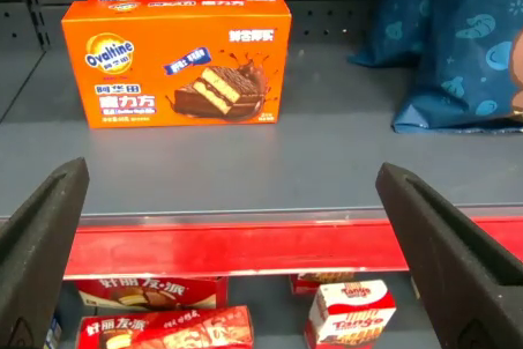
- If the orange cake box at (178, 60) were shoved to the left across the picture, would it head toward the middle or the edge?
= the edge
- If the picture stays fixed, which way must the frame move to put the orange cake box at (178, 60) in the centre, left or right?
= left
